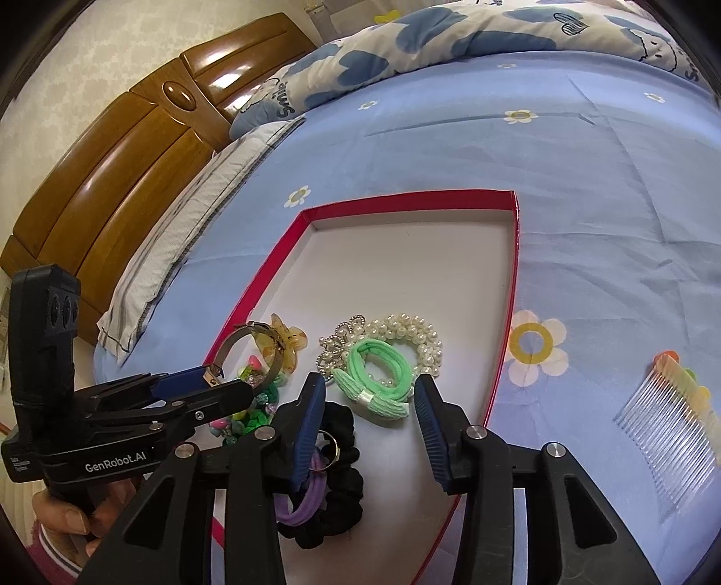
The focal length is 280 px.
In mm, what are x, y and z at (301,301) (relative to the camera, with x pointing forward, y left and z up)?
(236, 56, 7)

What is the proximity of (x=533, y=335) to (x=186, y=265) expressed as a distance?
556 millimetres

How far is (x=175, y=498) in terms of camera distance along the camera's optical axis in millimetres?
45

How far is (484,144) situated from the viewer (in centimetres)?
24.4

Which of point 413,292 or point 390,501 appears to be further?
point 413,292

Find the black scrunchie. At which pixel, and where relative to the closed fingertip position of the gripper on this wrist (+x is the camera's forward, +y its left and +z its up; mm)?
[336, 473], offset (-6, 16, -47)

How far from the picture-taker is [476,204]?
18.9 centimetres

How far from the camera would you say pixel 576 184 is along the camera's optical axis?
16.7 centimetres

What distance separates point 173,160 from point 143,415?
100.9 cm

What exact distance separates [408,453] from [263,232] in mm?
323

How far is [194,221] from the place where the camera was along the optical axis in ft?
1.62

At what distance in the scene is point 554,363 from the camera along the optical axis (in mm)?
121

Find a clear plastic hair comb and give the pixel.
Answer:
[676,428]

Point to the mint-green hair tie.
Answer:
(379, 376)

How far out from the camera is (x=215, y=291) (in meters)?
0.32

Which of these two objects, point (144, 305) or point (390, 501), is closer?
point (390, 501)

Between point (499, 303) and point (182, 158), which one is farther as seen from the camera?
point (182, 158)

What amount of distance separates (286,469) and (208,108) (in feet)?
4.02

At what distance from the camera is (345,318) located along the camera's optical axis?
203 mm

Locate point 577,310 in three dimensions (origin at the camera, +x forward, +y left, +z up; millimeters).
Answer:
(128, -123, -1)
